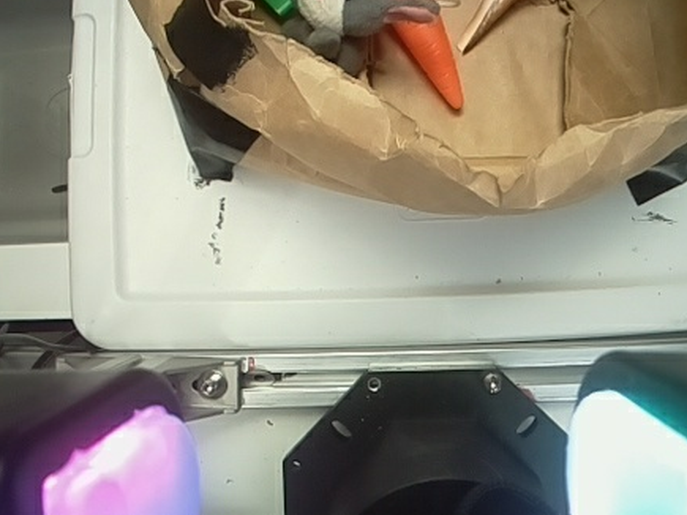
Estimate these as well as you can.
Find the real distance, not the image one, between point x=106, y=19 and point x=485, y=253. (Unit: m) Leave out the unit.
0.255
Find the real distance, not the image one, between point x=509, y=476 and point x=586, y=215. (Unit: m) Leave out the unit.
0.143
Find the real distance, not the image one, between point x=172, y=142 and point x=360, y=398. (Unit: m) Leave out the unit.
0.173
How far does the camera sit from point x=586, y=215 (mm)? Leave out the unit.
276
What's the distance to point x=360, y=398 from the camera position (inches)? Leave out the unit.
10.8
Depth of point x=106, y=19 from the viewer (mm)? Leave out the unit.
293
